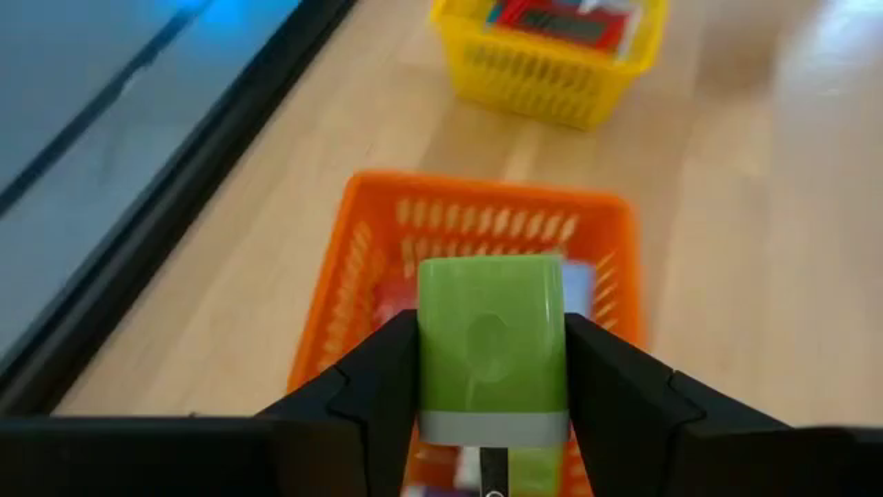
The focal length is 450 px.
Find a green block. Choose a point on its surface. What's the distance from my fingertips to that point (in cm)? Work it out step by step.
Where the fingertips would meet: pixel (487, 331), depth ≈ 11.0 cm
Green block: pixel (491, 332), depth ≈ 8.9 cm
Ahead = object depth - fingertip depth = 8.9 - 11.0 = -2.1 cm
Right of the fingertips ≈ -0.1 cm
Down from the fingertips ≈ -0.3 cm
Total distance = sqrt(ahead^2 + right^2 + down^2) = sqrt((-2.1)^2 + (-0.1)^2 + (-0.3)^2) = 2.1 cm
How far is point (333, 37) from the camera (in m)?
0.307
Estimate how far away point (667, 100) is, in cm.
27.7
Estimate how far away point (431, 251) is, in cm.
21.1
